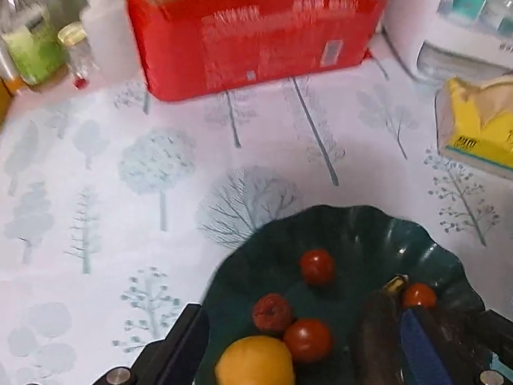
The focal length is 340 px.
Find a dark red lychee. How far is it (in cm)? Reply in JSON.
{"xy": [272, 313], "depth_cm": 23.7}
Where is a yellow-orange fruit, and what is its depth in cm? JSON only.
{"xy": [255, 372], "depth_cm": 19.5}
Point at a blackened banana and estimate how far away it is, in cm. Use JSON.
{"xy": [385, 378], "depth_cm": 21.3}
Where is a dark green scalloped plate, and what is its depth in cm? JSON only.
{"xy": [433, 252], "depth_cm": 27.9}
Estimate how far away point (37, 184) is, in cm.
28.8
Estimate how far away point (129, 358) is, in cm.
23.2
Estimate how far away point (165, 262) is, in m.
0.273
